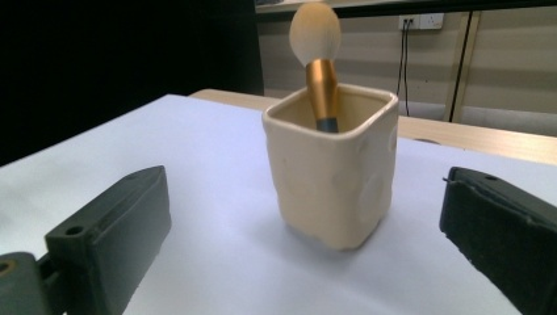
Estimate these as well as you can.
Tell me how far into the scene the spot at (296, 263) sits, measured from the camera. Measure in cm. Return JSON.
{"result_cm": 22.7}
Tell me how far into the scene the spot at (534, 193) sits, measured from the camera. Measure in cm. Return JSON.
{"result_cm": 24.9}
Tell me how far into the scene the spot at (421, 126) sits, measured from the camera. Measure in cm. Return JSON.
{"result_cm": 41.9}
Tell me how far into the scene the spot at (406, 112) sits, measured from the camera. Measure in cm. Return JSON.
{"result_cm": 144.2}
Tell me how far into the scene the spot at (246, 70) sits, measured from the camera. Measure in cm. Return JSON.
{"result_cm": 138.8}
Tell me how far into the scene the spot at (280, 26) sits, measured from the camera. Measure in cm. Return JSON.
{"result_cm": 156.0}
